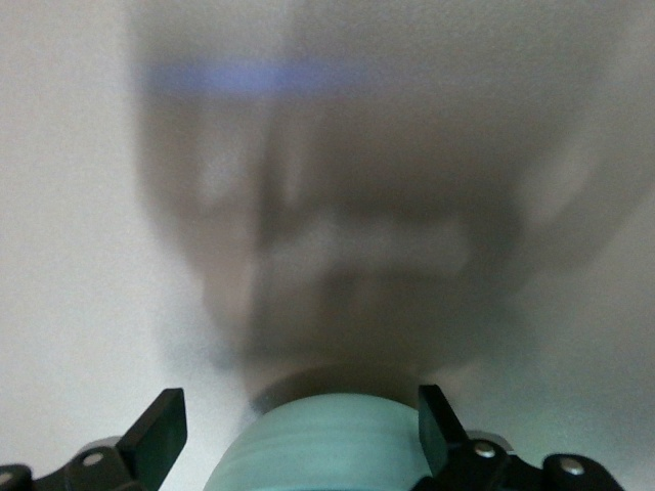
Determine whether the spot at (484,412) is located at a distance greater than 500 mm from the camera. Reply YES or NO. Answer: NO
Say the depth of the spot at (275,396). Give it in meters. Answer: 0.189 m
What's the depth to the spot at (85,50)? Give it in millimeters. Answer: 103 mm
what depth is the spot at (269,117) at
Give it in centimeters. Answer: 11.1 cm
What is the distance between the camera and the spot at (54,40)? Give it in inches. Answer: 4.0 in
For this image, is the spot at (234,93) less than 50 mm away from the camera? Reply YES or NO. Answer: NO
